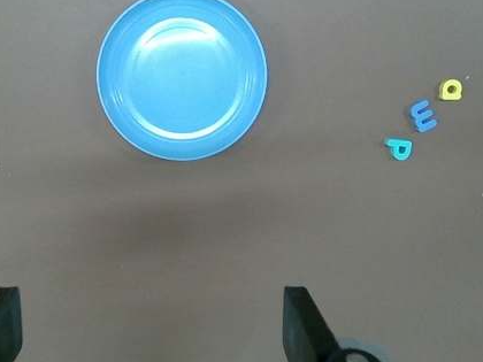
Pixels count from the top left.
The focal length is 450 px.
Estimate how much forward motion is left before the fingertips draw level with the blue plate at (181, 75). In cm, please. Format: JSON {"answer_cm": 38.0}
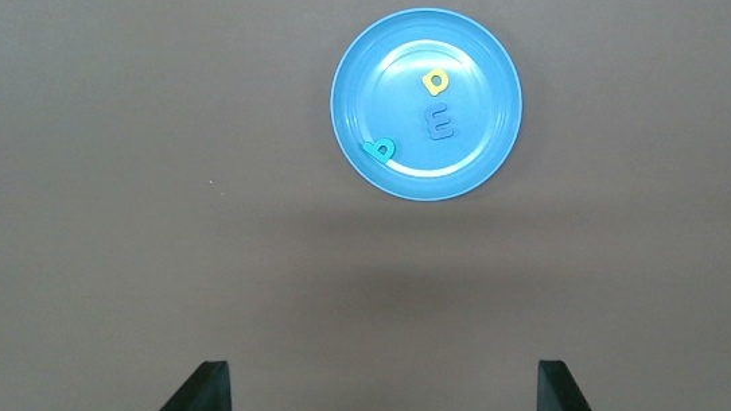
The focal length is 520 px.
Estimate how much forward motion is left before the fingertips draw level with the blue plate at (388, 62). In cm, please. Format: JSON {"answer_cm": 39.9}
